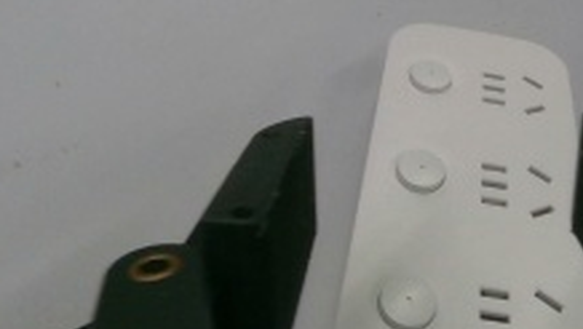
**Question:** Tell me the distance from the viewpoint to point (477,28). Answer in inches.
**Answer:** It's roughly 10.2 inches from the lens.

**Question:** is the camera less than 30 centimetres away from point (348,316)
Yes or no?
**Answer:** Yes

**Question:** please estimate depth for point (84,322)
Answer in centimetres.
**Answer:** It's roughly 17.4 centimetres from the lens.

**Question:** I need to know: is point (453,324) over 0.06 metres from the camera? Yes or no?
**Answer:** Yes

